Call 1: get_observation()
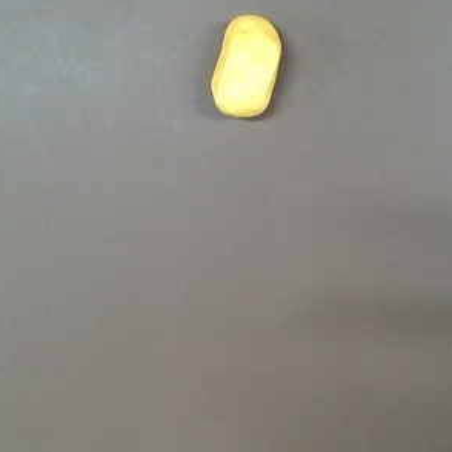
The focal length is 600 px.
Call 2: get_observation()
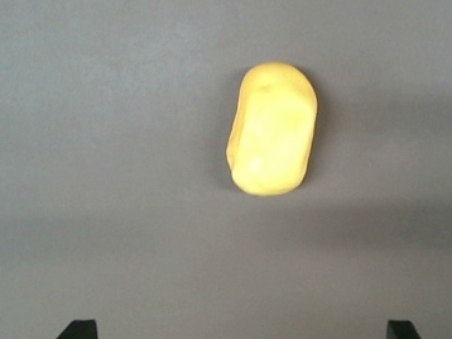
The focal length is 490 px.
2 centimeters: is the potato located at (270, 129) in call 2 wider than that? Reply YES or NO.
YES
